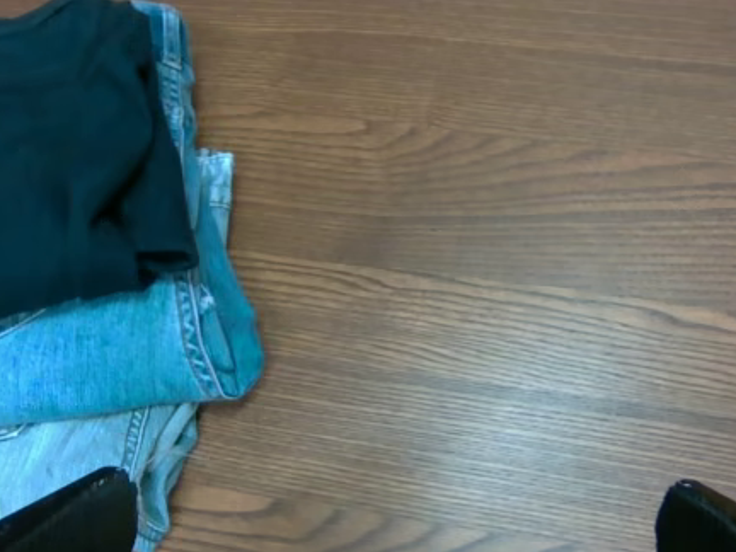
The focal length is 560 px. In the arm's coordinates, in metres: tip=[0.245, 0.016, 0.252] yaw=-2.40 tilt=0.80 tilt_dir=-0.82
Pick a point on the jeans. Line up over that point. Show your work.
Jeans: pixel (130, 351)
Going straight down, the gripper lands at: (402, 504)
Error right in the image: about -0.148 m
Error up in the image: about 0.076 m
Image right, in the arm's axes = (cos(yaw), sin(yaw)) = (cos(-2.40), sin(-2.40)) = (-0.737, -0.675)
Image up, in the arm's axes = (-sin(yaw), cos(yaw)) = (0.675, -0.737)
Move = error right * image right + error up * image up = -0.148 * (-0.737, -0.675) + 0.076 * (0.675, -0.737) = (0.160, 0.044) m
Goal = tip + move = (0.245, 0.016) + (0.160, 0.044) = (0.405, 0.060) m
Length of the move = sqrt(0.160^2 + 0.044^2) = 0.166 m
Lined up before the move (within 0.02 m)? 0.166 >= 0.02, so no
